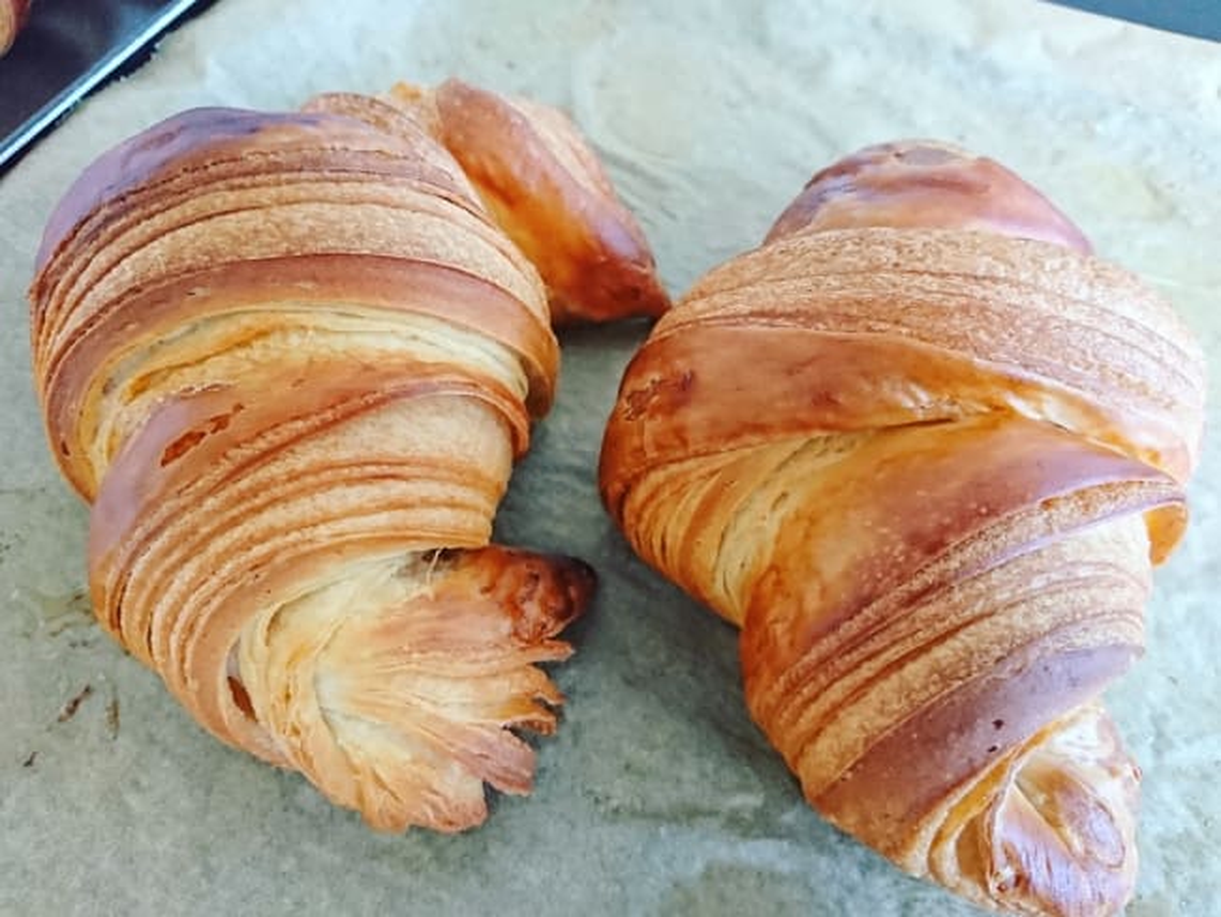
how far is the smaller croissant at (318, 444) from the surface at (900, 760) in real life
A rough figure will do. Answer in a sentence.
The segment joining the surface at (900, 760) and the smaller croissant at (318, 444) has a length of 4 inches.
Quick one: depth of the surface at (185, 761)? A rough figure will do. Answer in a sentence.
The camera depth at the surface at (185, 761) is 14 inches.
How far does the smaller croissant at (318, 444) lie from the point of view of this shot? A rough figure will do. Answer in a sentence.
Along the camera's viewing axis, the smaller croissant at (318, 444) is 12 inches out.
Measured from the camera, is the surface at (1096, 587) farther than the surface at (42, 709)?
no
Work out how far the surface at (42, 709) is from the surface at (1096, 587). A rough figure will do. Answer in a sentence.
The distance separating the surface at (42, 709) and the surface at (1096, 587) is roughly 8 inches.
